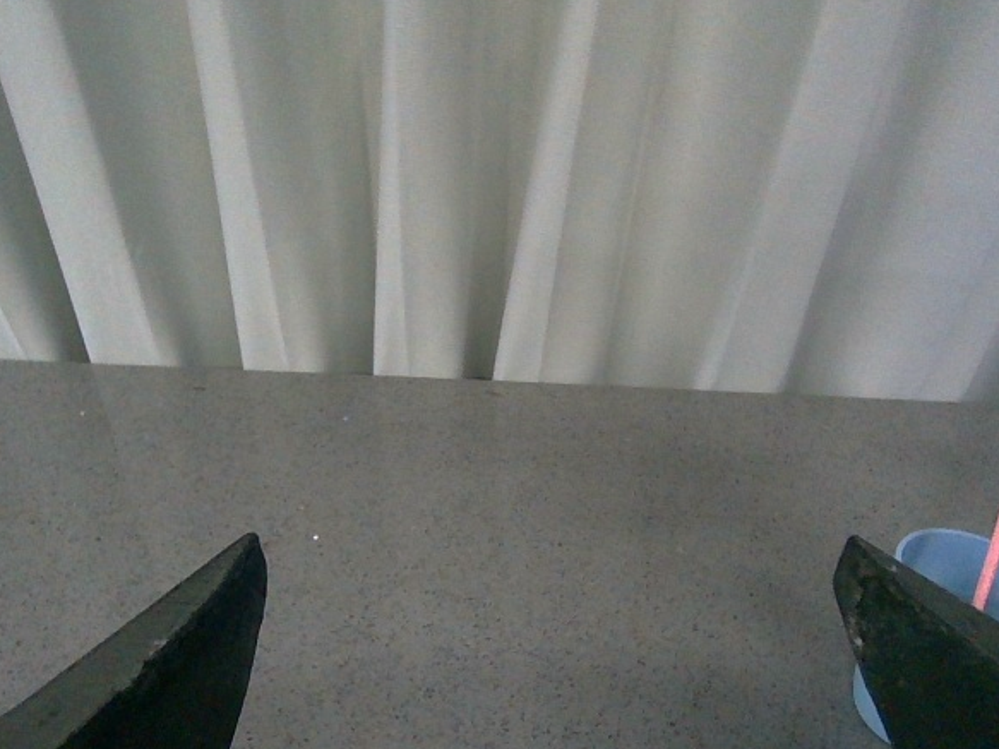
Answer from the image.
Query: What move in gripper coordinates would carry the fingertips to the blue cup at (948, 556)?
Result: Right by 9.3 in, down by 6.7 in, forward by 7.6 in
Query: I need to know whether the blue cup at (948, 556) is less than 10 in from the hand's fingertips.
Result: No
